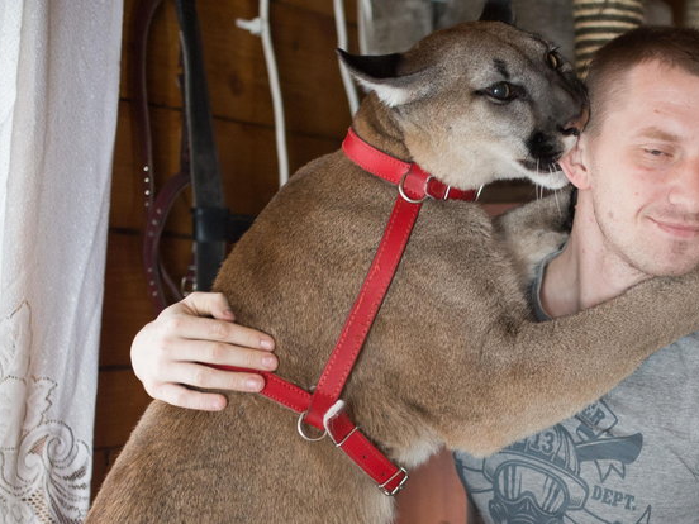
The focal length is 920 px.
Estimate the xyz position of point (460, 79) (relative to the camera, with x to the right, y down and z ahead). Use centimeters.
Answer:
(25, -41, 206)

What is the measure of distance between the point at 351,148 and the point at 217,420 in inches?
26.9

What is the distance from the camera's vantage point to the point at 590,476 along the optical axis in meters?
1.85

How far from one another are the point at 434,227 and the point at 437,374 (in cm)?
32

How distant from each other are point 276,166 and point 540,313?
53.5 inches

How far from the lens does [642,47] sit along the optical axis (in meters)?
1.93

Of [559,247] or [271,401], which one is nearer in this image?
[271,401]

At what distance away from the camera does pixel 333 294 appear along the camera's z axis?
76.7 inches

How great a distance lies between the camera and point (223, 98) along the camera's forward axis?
300 cm

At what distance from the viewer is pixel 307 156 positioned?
3383 millimetres

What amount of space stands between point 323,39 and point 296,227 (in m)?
1.62

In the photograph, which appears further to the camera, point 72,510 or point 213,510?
point 72,510

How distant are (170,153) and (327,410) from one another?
123cm

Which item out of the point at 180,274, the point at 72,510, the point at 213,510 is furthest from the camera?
the point at 180,274

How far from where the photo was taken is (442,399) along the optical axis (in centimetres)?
191

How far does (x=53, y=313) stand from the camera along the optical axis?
2.21 meters

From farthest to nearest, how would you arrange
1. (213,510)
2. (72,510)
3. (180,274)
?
(180,274)
(72,510)
(213,510)

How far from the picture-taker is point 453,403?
1911mm

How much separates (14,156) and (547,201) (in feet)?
4.24

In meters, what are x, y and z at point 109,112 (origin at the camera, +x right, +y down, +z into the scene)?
(-0.63, -0.39, 2.38)

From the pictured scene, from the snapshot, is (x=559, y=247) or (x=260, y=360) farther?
(x=559, y=247)

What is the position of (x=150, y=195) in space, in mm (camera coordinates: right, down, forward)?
(-575, -192, 2622)

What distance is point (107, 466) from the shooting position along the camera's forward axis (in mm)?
2594
